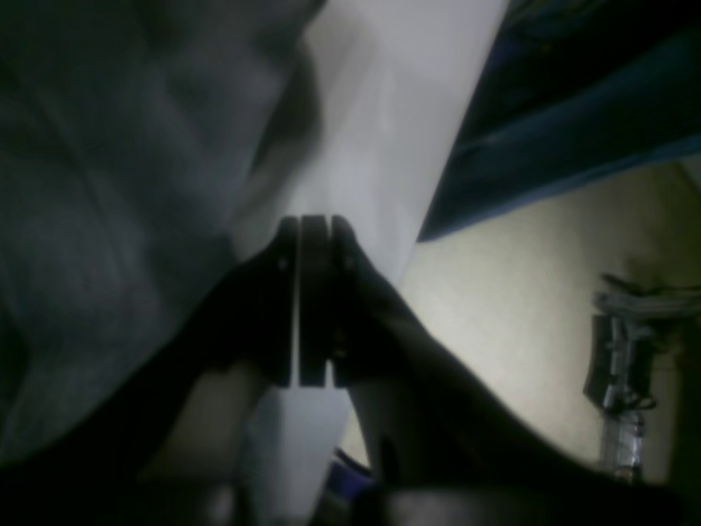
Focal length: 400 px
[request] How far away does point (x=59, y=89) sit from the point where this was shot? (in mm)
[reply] Roughly 126 mm from the viewpoint.
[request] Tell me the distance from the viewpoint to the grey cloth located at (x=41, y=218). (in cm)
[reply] That's 12 cm.
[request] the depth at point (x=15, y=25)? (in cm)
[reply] Roughly 12 cm.
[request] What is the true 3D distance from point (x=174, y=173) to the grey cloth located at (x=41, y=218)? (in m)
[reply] Roughly 0.05 m in a straight line.
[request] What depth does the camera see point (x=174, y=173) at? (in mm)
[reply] Its depth is about 144 mm.
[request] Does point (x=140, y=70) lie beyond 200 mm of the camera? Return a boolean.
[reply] false
